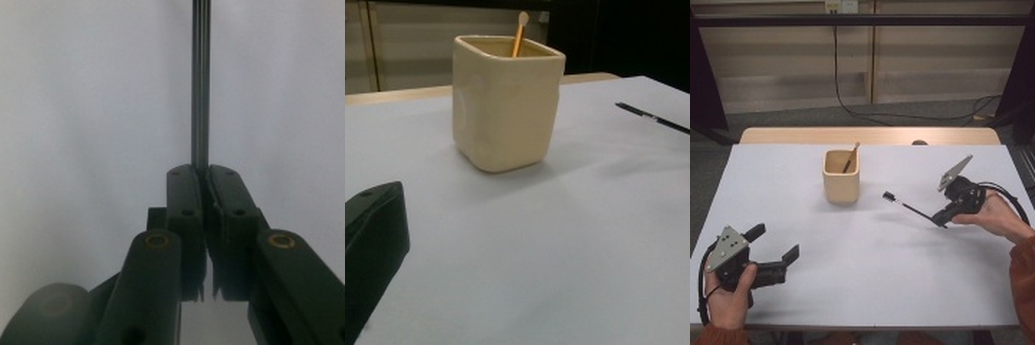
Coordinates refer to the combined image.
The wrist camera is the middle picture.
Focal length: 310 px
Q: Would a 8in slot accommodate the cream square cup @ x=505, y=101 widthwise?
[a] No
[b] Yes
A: [b]
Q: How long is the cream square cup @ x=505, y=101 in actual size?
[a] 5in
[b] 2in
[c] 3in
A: [a]
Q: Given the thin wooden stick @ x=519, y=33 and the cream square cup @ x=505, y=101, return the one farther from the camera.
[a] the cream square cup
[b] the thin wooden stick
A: [b]
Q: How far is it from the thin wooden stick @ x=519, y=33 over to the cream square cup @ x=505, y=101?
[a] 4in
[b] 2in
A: [a]
